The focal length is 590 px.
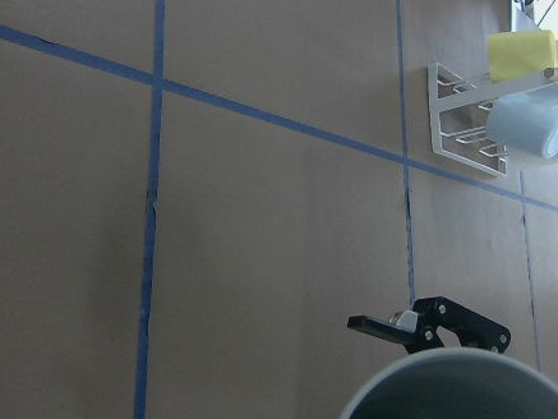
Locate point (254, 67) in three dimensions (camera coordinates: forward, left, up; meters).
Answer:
(0.576, 0.024, 0.140)

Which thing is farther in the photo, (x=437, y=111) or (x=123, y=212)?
(x=437, y=111)

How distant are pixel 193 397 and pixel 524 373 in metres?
0.311

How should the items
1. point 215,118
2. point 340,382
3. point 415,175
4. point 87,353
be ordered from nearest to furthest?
1. point 87,353
2. point 215,118
3. point 340,382
4. point 415,175

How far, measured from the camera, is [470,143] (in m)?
0.922

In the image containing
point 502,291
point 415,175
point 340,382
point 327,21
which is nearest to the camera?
point 340,382

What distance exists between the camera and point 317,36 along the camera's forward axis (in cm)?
65.9

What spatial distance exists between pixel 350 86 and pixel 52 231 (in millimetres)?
409

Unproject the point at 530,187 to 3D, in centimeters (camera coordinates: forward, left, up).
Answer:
(109.8, -46.6, 4.2)

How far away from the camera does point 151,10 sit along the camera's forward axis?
0.490 metres

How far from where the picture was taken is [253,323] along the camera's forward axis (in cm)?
53.8

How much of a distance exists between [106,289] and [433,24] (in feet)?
2.183

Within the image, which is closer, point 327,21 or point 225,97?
point 225,97

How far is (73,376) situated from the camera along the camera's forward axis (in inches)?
16.08

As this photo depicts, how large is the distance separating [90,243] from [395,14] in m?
0.556

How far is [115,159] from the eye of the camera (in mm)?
450

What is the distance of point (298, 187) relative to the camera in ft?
1.986

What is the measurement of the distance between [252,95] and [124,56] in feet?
0.470

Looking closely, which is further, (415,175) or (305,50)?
(415,175)

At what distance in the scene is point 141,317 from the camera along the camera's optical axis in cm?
45.3

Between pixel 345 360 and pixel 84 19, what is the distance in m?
0.415

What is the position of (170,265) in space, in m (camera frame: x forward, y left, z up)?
(0.478, 0.086, -0.044)

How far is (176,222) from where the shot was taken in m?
0.486
